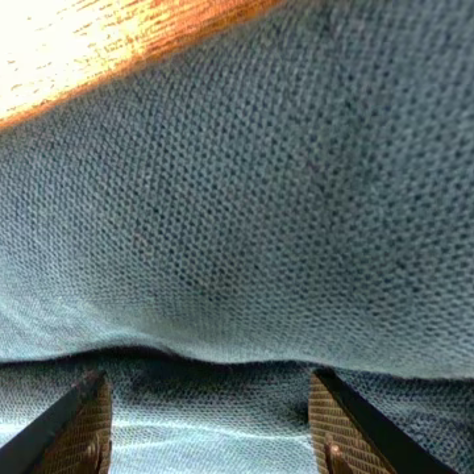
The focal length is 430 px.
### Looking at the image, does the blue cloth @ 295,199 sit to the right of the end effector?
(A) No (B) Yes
(B)

